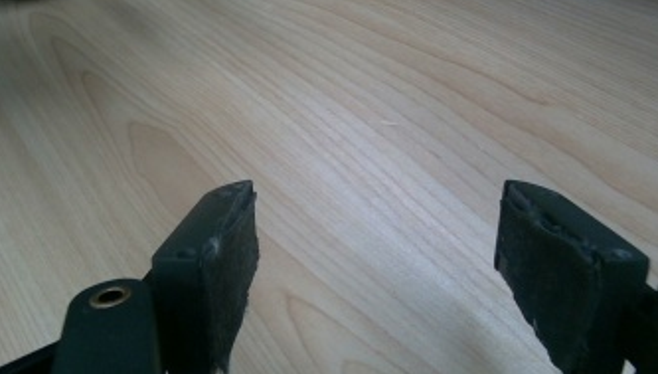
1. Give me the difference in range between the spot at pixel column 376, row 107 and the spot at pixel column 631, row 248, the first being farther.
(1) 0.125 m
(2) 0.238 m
1
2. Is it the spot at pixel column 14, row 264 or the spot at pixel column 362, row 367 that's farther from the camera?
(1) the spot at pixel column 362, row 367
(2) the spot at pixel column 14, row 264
2
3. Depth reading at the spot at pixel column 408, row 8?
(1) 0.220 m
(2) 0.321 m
1
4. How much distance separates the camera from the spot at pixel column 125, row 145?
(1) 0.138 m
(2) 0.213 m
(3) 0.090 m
2
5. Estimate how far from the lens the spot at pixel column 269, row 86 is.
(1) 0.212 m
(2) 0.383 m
1
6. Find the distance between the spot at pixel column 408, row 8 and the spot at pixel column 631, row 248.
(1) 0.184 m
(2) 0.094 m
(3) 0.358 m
1
